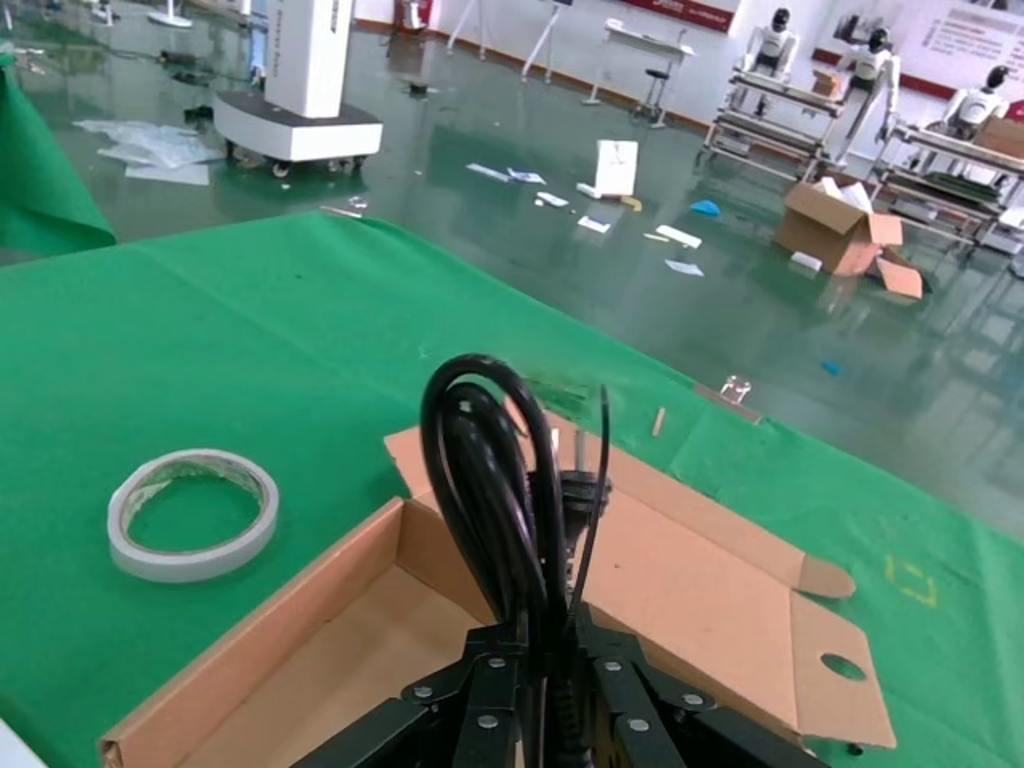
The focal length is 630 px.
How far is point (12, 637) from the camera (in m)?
0.293
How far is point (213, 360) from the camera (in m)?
0.498
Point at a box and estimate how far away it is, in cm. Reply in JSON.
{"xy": [823, 228], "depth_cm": 365.2}
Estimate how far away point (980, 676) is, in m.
0.430
